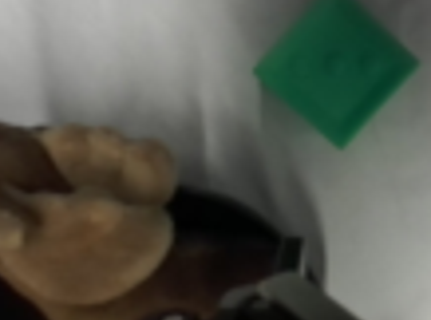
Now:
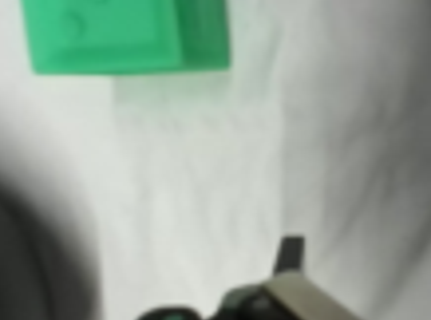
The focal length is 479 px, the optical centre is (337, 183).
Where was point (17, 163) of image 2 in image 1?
[249, 187]
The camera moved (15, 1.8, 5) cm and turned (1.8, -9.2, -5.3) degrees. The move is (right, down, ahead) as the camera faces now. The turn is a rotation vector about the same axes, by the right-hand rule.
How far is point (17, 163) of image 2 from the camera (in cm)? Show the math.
In image 1: (249, 187)
Lens distortion: small
Without the rotation = (249, 187) rotated by (-1.8, 9.2, 5.3) degrees = (326, 197)
Shift in x = 326 - 17 = 309 px
Pixels from centre = 326 - 337 = -11 px
Depth = (focal length · move right - pixels from centre · move ahead) / shift = (479 · 15 - (-11) · 5) / 309 = (7185 - (-55)) / 309 = 7240 / 309 = 23.4 cm
